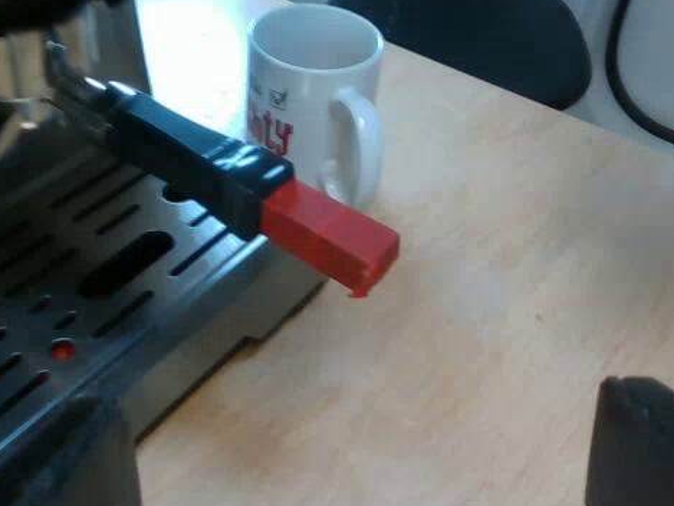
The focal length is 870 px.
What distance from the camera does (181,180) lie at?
1.028ft

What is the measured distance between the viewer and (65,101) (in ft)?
1.117

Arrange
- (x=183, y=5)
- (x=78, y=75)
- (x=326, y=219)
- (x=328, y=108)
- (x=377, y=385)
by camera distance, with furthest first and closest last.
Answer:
(x=183, y=5) → (x=328, y=108) → (x=377, y=385) → (x=78, y=75) → (x=326, y=219)

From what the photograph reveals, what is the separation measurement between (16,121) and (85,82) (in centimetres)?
4.4

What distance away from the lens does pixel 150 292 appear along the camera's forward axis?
402mm

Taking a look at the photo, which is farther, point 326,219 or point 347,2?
point 347,2

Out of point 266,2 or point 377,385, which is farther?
point 266,2

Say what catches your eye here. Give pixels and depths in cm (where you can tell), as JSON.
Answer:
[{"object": "dark cable", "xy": [614, 52]}, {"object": "white mug", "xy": [316, 94], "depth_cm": 49.9}]

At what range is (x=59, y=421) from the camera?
0.106 metres

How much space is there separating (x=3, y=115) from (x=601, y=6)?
107.8cm

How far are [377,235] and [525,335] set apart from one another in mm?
219

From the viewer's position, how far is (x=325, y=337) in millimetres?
469

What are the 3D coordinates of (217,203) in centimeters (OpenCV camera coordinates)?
(-4.2, -1.7, 30.6)

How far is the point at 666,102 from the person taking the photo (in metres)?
1.368

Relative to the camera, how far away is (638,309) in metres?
0.508

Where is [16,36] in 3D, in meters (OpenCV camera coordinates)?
(-0.115, -0.078, 0.317)

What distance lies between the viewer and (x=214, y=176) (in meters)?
0.302

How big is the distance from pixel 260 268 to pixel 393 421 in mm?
101
